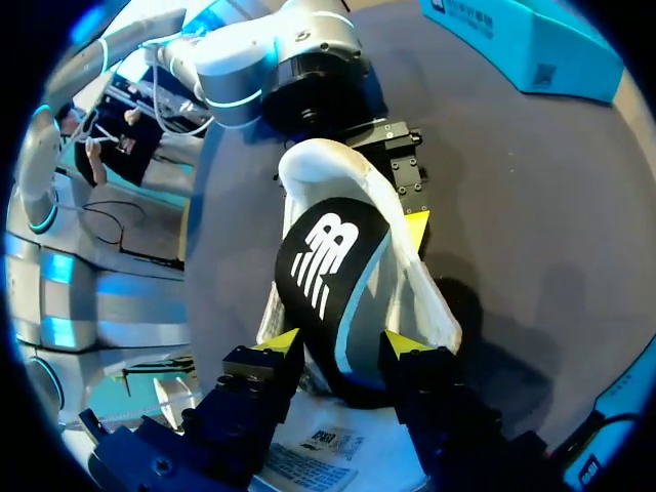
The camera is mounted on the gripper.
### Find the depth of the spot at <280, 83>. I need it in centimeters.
9.5 cm.

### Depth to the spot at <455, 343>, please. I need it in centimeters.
9.1 cm.

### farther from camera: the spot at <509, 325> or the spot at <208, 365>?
The spot at <208, 365>.

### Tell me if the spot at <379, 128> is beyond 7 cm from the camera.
Yes.

